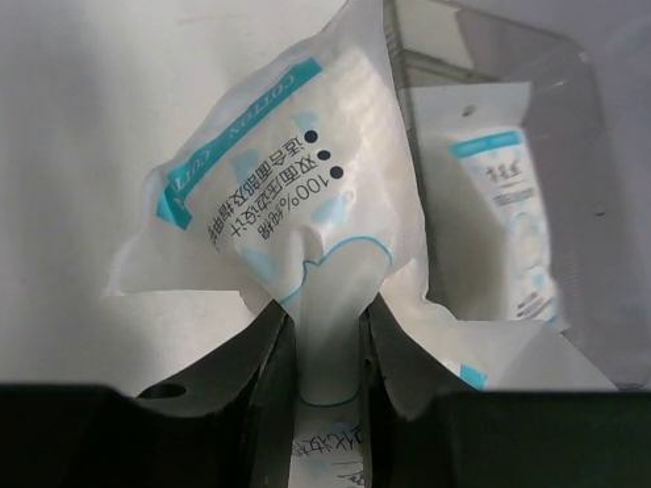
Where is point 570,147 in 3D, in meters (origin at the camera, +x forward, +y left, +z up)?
(0.377, -0.185, 0.073)

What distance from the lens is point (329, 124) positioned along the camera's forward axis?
120 millimetres

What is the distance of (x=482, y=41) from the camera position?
325 millimetres

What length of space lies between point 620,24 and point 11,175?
41.7cm

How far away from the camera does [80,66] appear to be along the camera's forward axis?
33.7 centimetres

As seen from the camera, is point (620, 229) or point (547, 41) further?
point (547, 41)

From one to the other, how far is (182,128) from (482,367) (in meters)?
0.286

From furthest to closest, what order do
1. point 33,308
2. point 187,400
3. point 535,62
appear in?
point 535,62 → point 33,308 → point 187,400

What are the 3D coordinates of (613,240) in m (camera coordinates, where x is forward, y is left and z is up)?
(0.344, -0.199, 0.003)

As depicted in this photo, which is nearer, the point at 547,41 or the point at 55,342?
the point at 55,342

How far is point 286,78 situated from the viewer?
0.124m

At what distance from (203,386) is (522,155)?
27.6cm

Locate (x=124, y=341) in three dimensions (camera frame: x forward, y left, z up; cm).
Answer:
(31.6, 12.1, -5.9)

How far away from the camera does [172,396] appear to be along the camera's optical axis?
0.239 feet

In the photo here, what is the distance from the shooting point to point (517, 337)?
6.29 inches

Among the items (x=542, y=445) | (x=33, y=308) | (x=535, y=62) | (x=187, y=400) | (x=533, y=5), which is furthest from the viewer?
(x=533, y=5)

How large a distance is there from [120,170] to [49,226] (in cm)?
5.6

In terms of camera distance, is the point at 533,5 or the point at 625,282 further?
the point at 533,5

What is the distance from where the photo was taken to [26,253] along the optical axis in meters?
0.300

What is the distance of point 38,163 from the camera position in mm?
313

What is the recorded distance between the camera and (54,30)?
1.094 ft

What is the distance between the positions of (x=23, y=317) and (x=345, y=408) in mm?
238

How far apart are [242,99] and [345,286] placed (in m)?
0.053
